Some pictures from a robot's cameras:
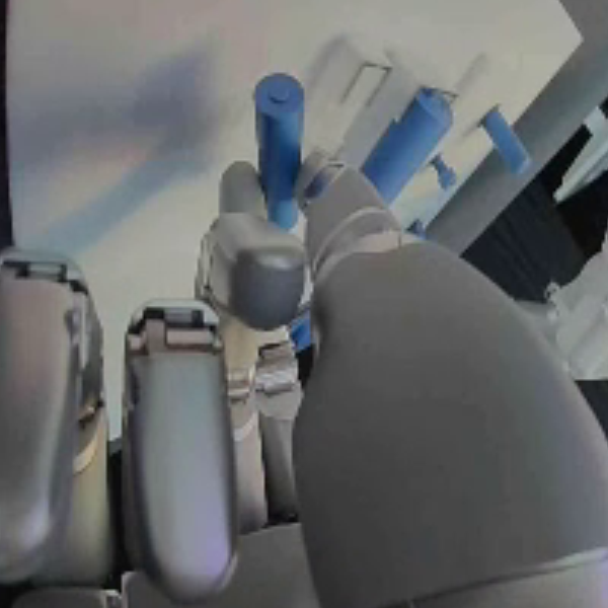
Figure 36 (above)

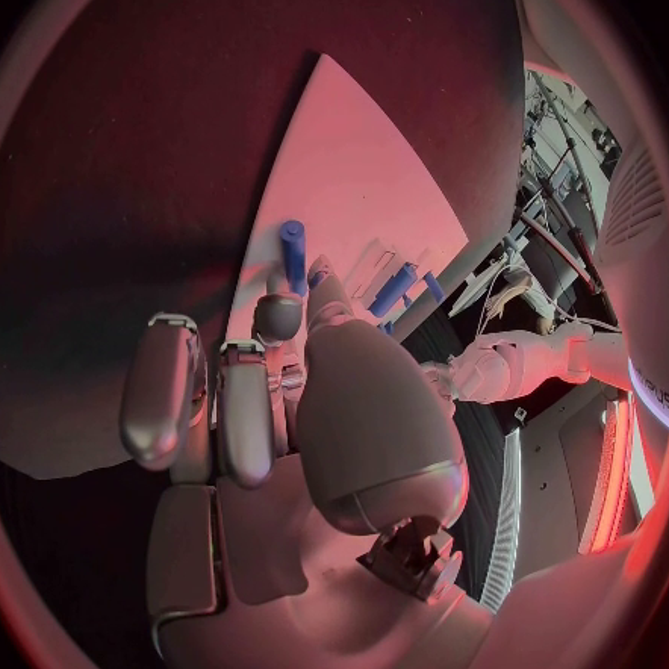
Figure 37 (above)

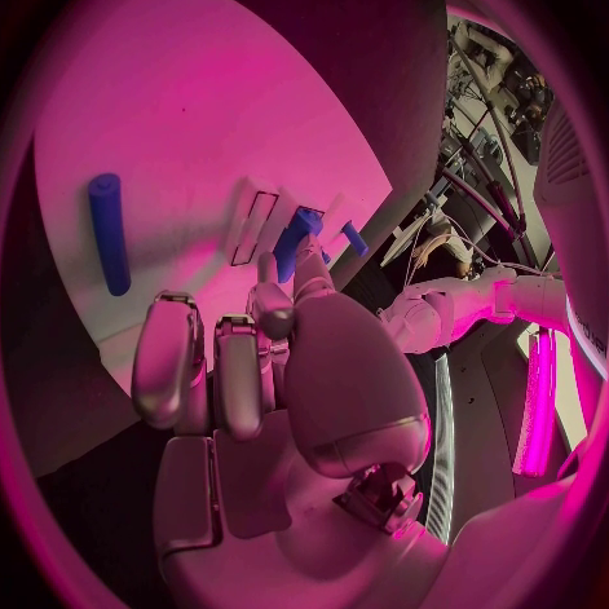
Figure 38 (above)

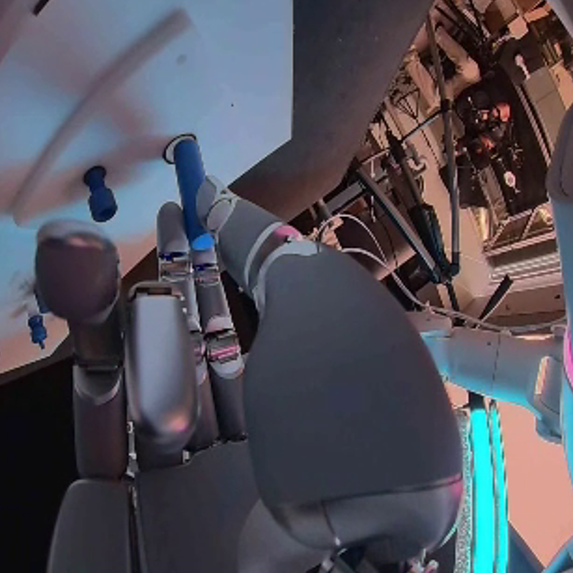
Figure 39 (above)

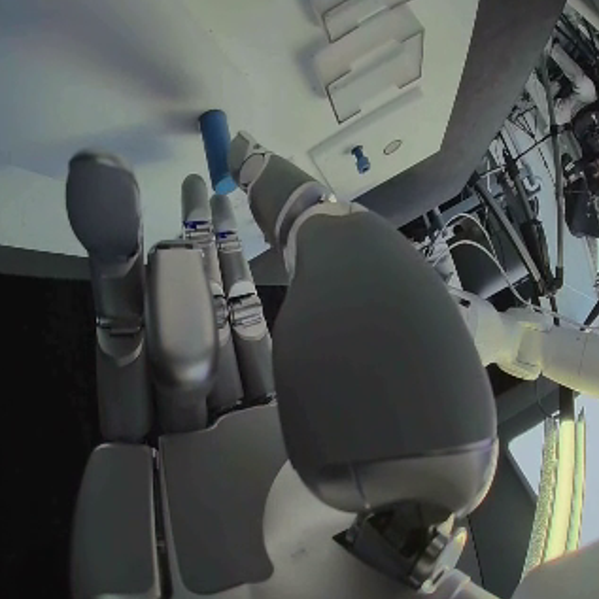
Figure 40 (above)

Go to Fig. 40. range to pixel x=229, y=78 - 11.9 centimetres
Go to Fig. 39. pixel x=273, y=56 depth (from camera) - 12.3 centimetres
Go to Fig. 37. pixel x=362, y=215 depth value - 13.9 centimetres
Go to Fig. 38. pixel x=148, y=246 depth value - 7.4 centimetres
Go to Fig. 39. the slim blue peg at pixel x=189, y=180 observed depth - 12.0 centimetres
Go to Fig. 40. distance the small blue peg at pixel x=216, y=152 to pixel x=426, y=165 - 35.6 centimetres
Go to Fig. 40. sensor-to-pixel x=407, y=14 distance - 9.5 centimetres
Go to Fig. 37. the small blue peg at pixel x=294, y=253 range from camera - 11.3 centimetres
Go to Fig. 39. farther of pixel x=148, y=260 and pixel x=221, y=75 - pixel x=148, y=260
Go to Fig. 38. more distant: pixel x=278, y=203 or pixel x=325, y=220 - pixel x=325, y=220
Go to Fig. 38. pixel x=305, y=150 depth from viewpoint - 10.5 centimetres
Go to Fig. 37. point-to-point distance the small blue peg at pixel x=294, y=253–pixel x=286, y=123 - 5.7 centimetres
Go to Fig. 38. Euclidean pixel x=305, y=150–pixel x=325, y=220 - 8.8 centimetres
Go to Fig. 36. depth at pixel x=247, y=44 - 11.9 centimetres
